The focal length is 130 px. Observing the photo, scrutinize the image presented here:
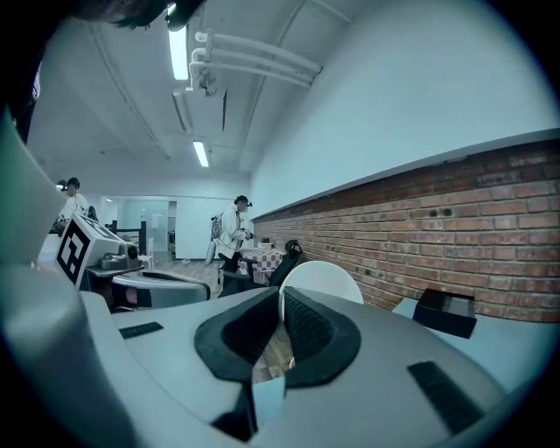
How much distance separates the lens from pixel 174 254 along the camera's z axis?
140.77 inches

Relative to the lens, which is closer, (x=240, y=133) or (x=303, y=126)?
(x=303, y=126)

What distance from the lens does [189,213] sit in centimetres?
370.8

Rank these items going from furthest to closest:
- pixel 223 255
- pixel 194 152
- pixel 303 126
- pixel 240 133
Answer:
pixel 194 152 → pixel 240 133 → pixel 223 255 → pixel 303 126

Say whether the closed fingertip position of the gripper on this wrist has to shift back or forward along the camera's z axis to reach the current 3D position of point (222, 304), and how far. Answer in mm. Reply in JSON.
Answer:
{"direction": "back", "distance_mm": 37}

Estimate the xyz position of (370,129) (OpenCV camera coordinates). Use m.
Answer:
(0.502, -0.544, 0.587)

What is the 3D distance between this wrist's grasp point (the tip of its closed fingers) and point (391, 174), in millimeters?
814

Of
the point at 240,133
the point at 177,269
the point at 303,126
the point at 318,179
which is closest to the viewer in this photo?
the point at 318,179

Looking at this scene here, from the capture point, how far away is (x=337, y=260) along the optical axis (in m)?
1.021

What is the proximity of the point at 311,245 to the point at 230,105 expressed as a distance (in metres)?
2.570

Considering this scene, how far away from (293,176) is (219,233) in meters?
1.387

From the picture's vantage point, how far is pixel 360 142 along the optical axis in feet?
2.193

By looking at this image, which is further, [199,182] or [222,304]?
[199,182]

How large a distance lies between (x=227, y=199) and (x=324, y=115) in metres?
3.938

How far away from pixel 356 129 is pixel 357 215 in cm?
57.6

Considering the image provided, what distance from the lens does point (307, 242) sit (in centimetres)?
143.5

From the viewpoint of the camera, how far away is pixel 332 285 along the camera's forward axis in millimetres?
121

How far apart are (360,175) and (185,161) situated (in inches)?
197.18

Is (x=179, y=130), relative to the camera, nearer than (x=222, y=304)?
No

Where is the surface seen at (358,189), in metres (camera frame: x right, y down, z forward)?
(0.532, -0.240, 0.856)

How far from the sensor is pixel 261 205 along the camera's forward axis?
2.872 m

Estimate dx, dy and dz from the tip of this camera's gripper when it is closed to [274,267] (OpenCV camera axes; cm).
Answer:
(-12.7, 58.7, 174.8)

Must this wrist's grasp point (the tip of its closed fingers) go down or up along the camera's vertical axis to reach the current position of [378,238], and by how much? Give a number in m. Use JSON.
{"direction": "down", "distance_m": 0.041}

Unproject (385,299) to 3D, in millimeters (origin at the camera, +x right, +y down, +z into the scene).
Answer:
(612, 461, 613)

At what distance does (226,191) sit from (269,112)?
2.953 m

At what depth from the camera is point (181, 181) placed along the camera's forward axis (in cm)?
362.1

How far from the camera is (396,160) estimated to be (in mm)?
484
